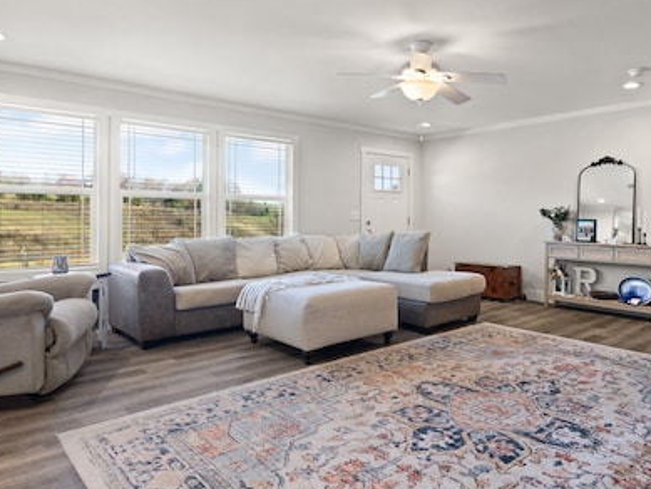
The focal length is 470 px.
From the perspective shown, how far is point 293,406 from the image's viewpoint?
112 inches

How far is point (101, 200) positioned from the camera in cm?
508

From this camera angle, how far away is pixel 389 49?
143 inches

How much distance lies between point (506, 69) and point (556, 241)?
2468 millimetres

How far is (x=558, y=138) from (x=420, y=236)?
234cm

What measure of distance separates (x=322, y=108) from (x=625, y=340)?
4164 millimetres

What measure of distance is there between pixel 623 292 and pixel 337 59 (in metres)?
4.13

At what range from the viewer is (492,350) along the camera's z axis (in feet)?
12.2

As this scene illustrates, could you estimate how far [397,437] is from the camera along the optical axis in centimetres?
235

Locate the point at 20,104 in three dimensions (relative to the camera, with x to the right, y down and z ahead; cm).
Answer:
(-265, -126, 467)

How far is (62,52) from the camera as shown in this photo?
4178 millimetres

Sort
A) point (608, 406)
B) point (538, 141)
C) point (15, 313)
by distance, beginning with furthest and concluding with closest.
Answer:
point (538, 141) → point (15, 313) → point (608, 406)

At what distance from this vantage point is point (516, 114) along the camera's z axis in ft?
18.8

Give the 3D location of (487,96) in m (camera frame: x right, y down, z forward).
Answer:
(1.79, -1.63, 4.90)

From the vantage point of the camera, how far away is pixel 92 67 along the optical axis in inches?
180

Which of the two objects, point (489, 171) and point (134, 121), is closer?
point (134, 121)

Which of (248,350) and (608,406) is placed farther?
(248,350)

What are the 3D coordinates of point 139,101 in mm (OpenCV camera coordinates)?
(-1868, -1493, 5212)

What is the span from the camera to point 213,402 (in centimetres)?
297

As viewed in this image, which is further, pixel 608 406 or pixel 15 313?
pixel 15 313

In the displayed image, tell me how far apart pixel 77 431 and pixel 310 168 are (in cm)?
433

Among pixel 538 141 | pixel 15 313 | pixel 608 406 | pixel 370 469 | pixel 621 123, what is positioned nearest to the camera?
pixel 370 469

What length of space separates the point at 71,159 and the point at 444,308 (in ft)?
12.6
